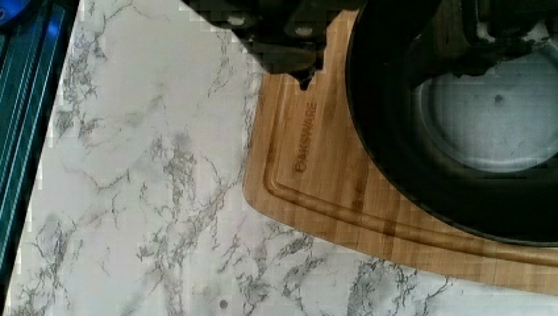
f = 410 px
How far off is the surface at <449, 303> from the surface at <361, 108>? No need to be exact. Write numbers in words. -> Fourteen centimetres.
From the camera's point of view, how much farther is the surface at <53, 182> than the surface at <294, 136>? No need to be exact. Write numbers in words. -> Eight centimetres.
Determine the distance from the surface at <61, 241> to the surface at <167, 82>. No need to be exact. Write numbers in words. -> Seventeen centimetres.
How far away does the surface at <449, 303> sit from the point where this was shot? No need to be exact. Write numbers in words. -> Twenty-six centimetres.
distance from camera to the surface at <61, 241>? No need to be exact. Write numbers in words. -> Thirty-five centimetres.
